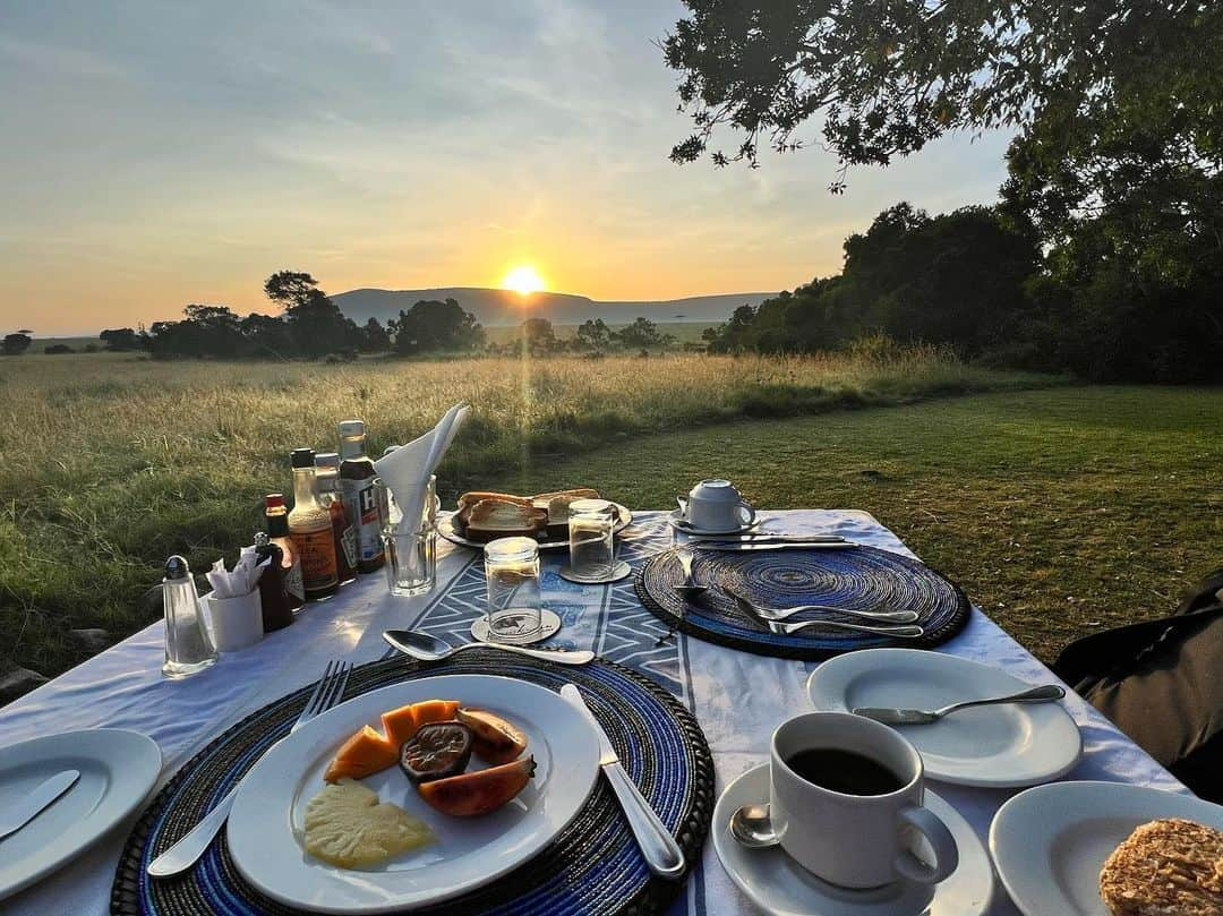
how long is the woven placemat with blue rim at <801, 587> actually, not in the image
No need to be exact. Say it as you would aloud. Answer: Thirty-four centimetres.
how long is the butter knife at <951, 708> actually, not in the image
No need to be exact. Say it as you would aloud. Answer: Fifteen centimetres.
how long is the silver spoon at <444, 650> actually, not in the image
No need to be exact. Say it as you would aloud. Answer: Nineteen centimetres.
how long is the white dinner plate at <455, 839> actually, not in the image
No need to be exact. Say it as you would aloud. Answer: Twenty-two centimetres.
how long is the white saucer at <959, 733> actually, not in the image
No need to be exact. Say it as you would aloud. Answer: Nineteen centimetres.
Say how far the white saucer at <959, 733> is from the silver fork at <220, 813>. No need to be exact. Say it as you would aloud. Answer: Forty-nine centimetres.
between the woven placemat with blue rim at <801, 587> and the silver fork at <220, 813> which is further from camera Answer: The woven placemat with blue rim.
